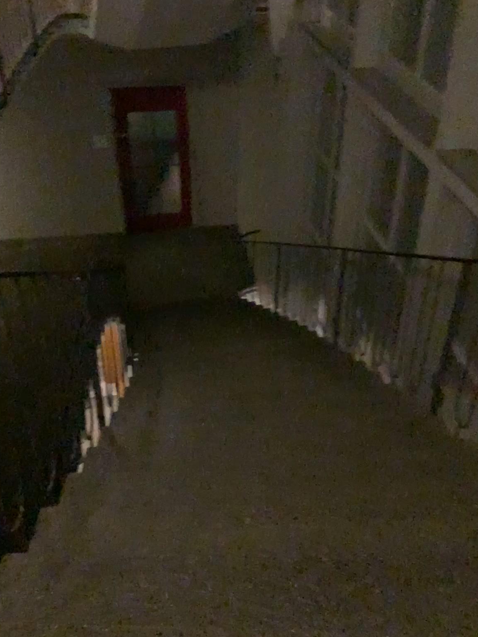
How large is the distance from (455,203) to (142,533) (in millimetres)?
2601

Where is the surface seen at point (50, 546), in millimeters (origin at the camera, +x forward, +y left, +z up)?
(1875, 536, -645)

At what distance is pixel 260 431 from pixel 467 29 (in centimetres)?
222

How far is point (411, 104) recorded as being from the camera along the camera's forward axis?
4250mm

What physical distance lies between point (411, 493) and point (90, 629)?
122 cm

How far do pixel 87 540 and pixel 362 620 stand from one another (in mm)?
825

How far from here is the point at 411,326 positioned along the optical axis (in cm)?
429

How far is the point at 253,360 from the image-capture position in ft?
15.4

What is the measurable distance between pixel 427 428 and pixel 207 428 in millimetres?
995

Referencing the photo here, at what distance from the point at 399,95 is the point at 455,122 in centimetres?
108

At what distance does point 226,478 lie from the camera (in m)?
2.37

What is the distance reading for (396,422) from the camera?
10.2 ft

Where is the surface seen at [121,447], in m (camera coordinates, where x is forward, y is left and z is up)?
(2.80, 0.50, -0.55)

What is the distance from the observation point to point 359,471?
244cm

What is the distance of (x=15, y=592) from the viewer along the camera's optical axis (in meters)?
1.62

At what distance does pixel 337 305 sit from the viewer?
492 cm

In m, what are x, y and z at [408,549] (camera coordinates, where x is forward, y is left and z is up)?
(1.87, -0.48, -0.65)

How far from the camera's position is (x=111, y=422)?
320cm
